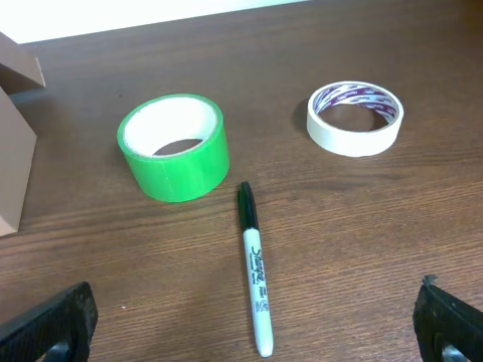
**Question:** Is the gripper lined up with the marker at <256, 272> to within 39 mm? Return JSON.
**Answer:** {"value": false}

**Question:** Is the gripper lined up with the green roll at <178, 172> to within 50 mm? Return JSON.
**Answer:** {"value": false}

**Question:** How far does the TCP still need to travel forward to reach the level of the marker at <256, 272>? In millimetres, please. Return JSON.
**Answer:** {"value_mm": 108}

**Question:** Does the TCP fall short of the green roll at <178, 172> after 80 mm along its heading? Return JSON.
**Answer:** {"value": true}

